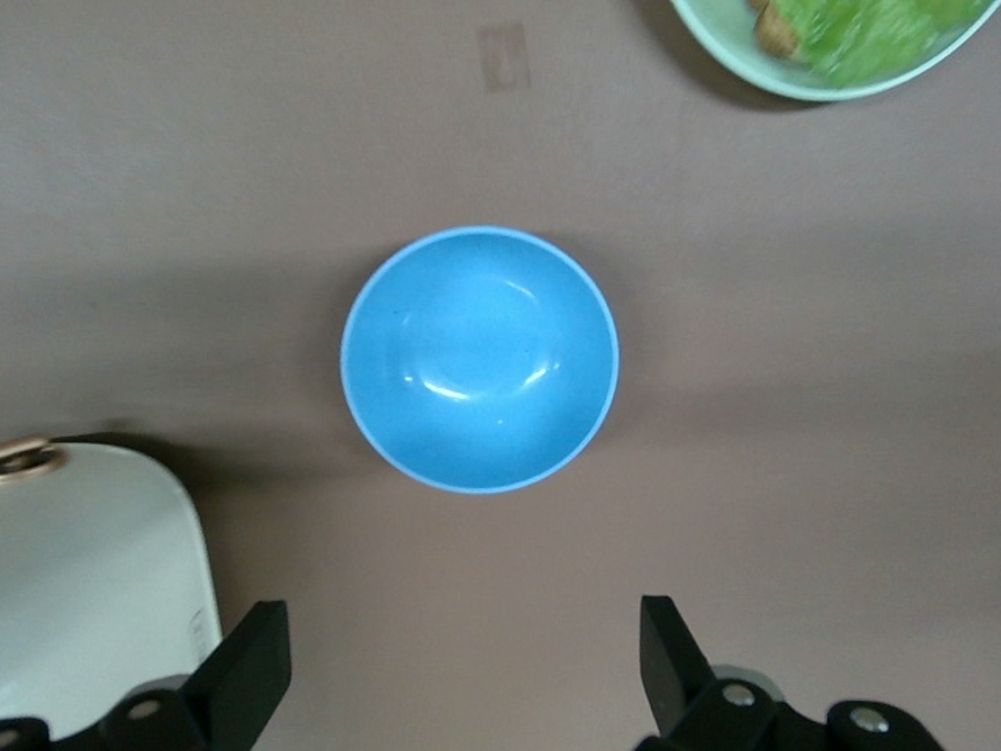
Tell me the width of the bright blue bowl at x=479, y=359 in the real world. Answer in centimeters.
13.5 cm

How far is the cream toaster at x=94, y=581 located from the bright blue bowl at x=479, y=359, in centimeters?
20.7 cm

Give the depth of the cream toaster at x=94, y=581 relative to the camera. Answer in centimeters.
26.7 cm

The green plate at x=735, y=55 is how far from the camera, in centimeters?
29.0 cm

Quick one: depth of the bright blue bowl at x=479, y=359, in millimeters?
334 mm

